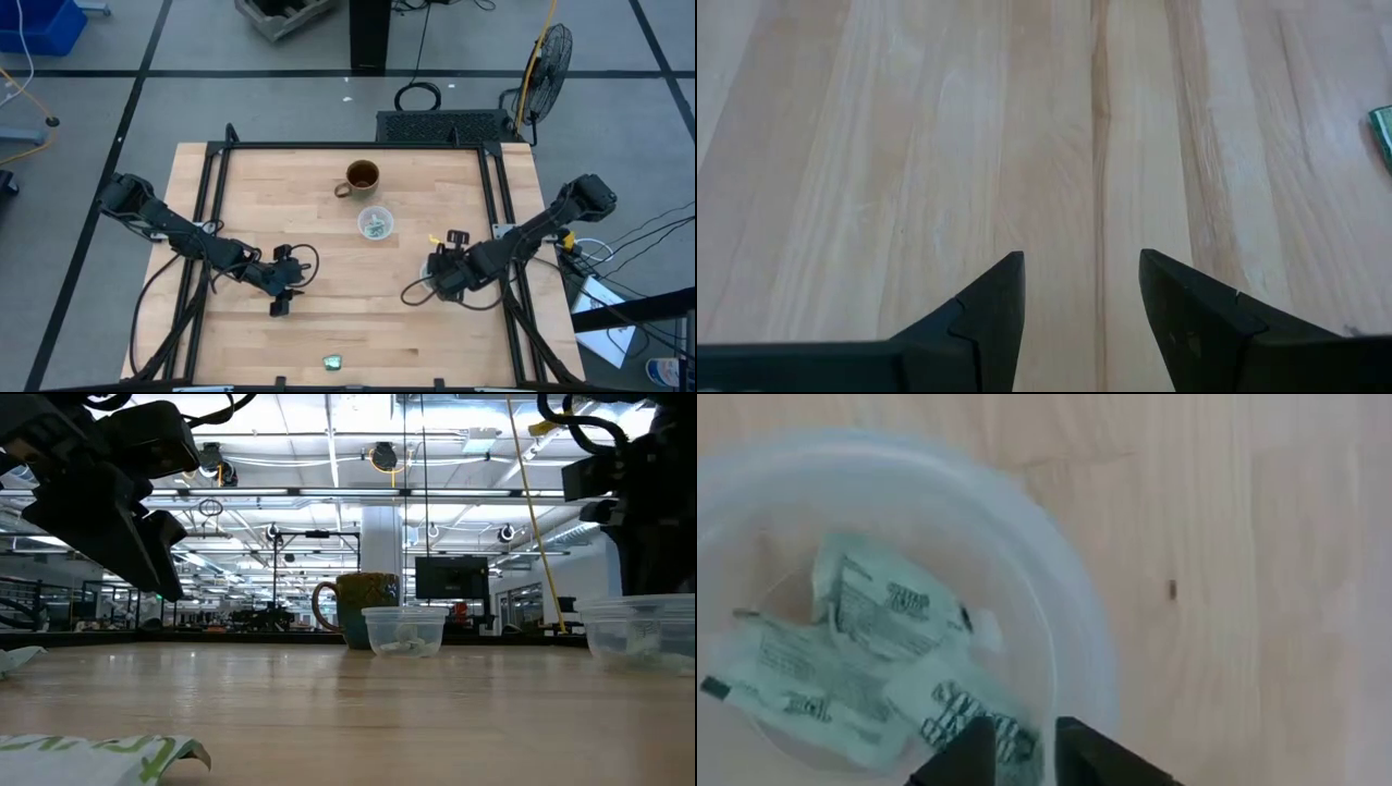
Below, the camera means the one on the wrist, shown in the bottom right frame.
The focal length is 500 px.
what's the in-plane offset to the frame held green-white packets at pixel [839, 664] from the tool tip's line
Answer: 4.4 cm to the left and 1.1 cm up to line up with the frame held green-white packets at pixel [839, 664].
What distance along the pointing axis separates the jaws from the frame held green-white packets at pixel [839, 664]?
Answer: Still 1.6 cm.
